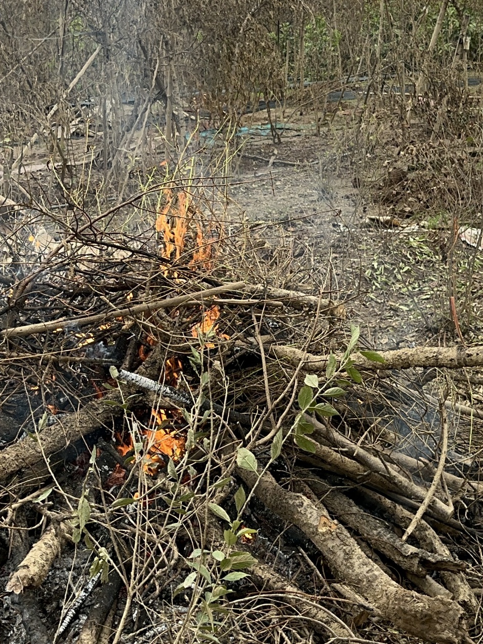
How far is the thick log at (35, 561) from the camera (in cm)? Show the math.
Opposite edges: (69, 519), (16, 594)
Real span ≈ 25.2 cm
Span in the image = √((69 − 16)² + (594 − 519)²) = 92 px
Focal length ≈ 930 px
Depth = focal length × real span / span in the image = 930 × 25.2 / 92 = 254.7 cm
